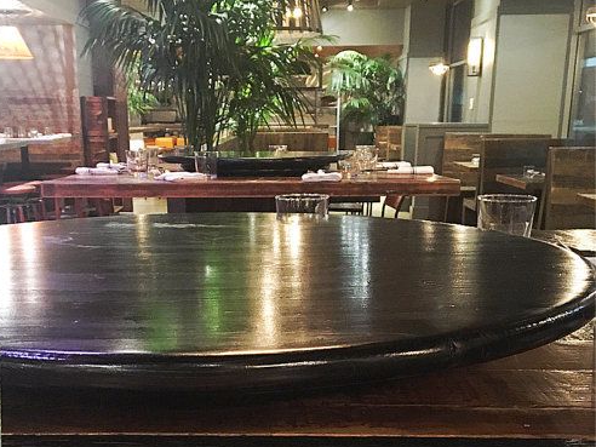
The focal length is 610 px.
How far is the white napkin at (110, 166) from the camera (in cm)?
347.4
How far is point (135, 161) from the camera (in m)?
3.357
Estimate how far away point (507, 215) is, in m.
1.449
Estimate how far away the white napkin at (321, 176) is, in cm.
290.5
